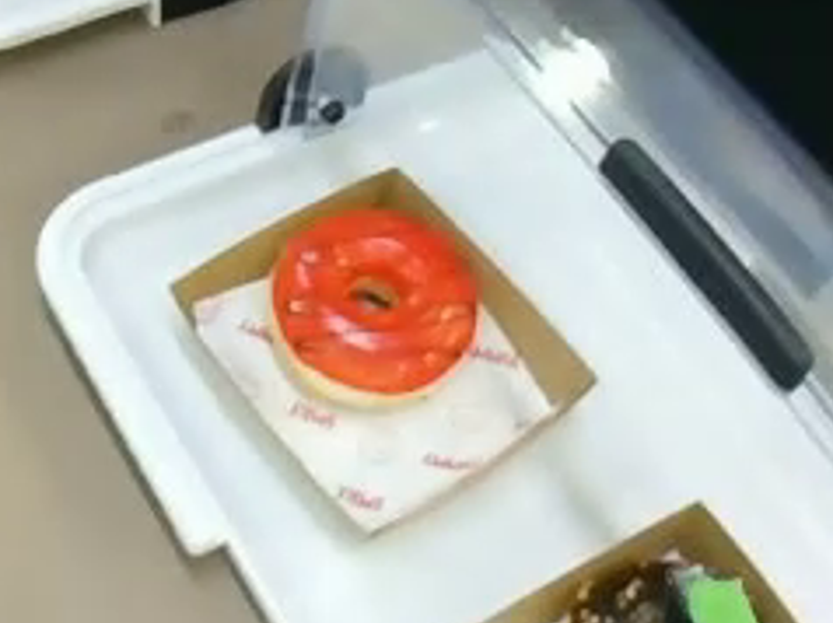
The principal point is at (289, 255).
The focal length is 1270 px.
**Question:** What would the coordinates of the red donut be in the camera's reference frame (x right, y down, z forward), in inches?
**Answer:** (1.5, 0.7, 21.9)

